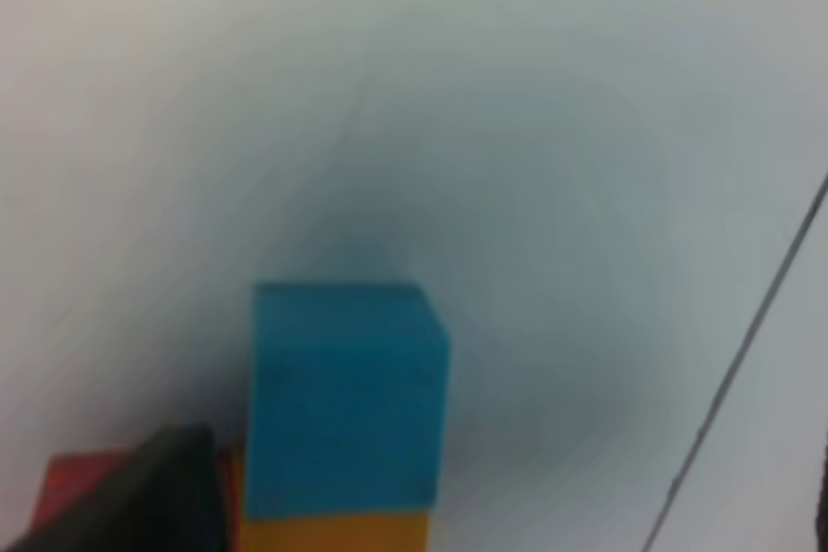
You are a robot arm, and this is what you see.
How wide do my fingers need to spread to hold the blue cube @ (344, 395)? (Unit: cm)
3.6 cm
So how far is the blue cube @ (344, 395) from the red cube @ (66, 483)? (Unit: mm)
69 mm
